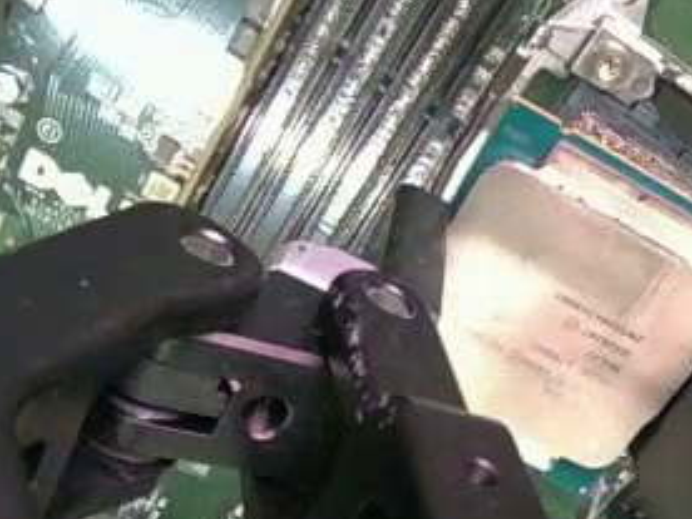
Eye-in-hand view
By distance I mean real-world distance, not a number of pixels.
[request] What's the spatial distance between the spot at (83, 460) and the spot at (51, 409)?
[reply] Somewhere around 0.7 inches.
[request] depth from camera for the spot at (51, 409)
[reply] The depth is 3.4 inches.
[request] At what distance from the camera does the spot at (166, 179) appear?
[reply] Approximately 8.7 inches.
[request] Is the spot at (101, 319) more than 3 inches from where the picture was taken? Write 1 for yes and 0 for no.
[reply] 1
[request] Depth check: which is nearer the camera, the spot at (159, 224) or the spot at (480, 36)?
[reply] The nearer one is the spot at (159, 224).
[request] Pick the nearer of the spot at (181, 58) and the spot at (83, 460).
[reply] Looks like the spot at (83, 460).
[request] How far apart are the spot at (166, 179) and the spot at (101, 319) in real space, point to point?
[reply] I get 5.1 inches.
